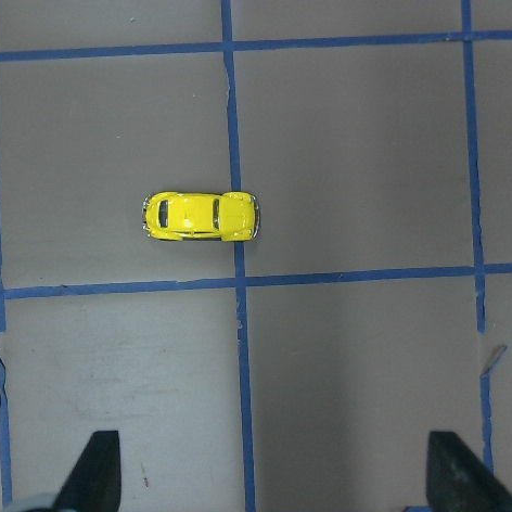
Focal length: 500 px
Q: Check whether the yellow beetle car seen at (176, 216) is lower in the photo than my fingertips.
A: No.
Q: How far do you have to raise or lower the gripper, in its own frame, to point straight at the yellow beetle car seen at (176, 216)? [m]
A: Move 0.067 metres up.
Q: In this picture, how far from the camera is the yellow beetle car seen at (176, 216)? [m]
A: Depth: 0.472 metres.
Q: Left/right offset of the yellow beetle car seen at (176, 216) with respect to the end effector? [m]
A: For the yellow beetle car seen at (176, 216): 0.064 metres to the left.
